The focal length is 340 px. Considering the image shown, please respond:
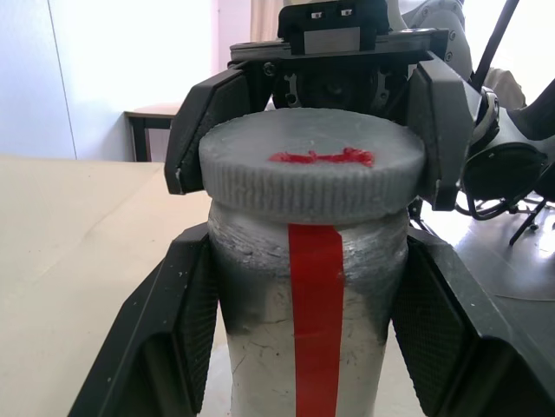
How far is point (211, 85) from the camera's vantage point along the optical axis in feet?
0.303

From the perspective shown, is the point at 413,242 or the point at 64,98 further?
the point at 64,98

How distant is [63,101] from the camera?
34.18 inches

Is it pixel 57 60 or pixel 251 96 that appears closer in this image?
pixel 251 96

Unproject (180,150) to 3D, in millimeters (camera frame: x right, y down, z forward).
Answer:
(-22, -13, 77)

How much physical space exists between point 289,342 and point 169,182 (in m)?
0.044

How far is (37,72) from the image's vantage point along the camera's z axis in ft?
2.598

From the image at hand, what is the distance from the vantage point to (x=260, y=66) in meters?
0.127

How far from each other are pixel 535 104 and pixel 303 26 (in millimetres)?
254

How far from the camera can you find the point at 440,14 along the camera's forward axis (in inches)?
7.97

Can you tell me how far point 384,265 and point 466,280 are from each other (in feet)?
0.051

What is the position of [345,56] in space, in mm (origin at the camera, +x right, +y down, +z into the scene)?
(24, -54, 119)

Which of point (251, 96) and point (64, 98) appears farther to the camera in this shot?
point (64, 98)

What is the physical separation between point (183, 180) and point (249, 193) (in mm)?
22

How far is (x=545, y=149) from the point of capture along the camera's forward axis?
274 mm

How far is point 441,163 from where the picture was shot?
6.5 cm

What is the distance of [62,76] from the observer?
0.855m

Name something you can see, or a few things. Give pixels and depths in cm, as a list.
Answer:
- lid (312, 177): 5.8 cm
